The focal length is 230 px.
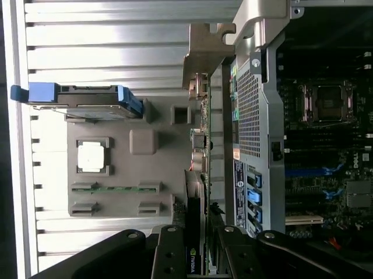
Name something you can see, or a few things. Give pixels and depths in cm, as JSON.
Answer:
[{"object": "gpu", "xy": [199, 157], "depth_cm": 15.5}, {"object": "computer case", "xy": [257, 115], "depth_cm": 27.0}]

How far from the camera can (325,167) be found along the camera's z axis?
389mm

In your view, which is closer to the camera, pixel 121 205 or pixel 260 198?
pixel 260 198

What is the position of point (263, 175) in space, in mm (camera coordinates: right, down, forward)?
(86, 37, 253)

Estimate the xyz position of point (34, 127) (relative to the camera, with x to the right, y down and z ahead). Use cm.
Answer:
(-26.4, -2.7, 39.7)

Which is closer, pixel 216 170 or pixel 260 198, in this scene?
pixel 260 198

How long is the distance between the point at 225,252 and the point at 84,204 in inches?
14.15

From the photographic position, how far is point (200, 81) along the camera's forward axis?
140 millimetres

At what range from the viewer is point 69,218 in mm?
402

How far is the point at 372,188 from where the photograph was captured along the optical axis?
0.393 m

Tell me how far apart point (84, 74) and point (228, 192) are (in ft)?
1.055

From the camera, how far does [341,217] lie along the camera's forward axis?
1.301ft

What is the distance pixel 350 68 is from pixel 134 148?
0.387 metres

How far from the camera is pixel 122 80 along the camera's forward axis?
1.308 feet

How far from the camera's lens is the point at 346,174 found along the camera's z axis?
0.393 m

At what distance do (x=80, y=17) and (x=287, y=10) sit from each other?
33.7 cm

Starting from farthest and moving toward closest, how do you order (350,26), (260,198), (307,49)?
(307,49) → (350,26) → (260,198)

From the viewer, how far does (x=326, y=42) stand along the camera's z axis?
1.190ft
